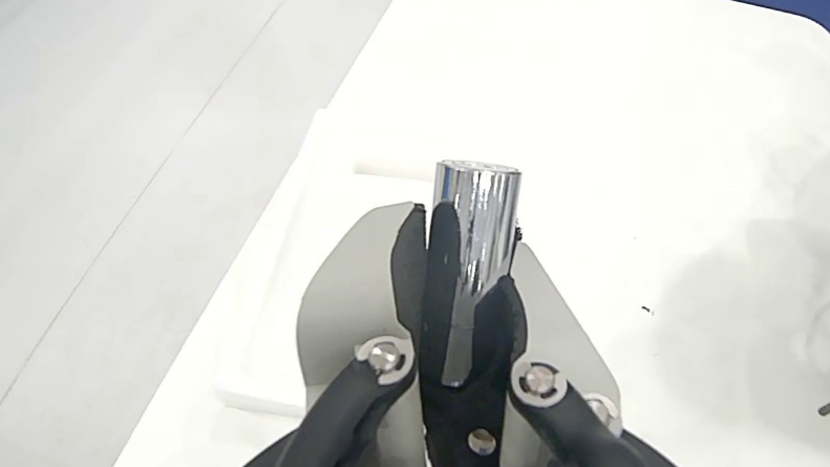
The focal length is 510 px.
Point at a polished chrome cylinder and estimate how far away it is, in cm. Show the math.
Position in the image: (481, 192)
Opposite edges: (459, 383), (479, 162)
Apparent size = √((479 - 459)² + (383 - 162)²) = 222 px
Physical size ≈ 5.2 cm
Depth = focal length × physical size / apparent size = 510 × 5.2 / 222 = 11.9 cm
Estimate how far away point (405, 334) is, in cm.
9.9
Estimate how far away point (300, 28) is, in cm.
158.7
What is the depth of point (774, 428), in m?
0.412
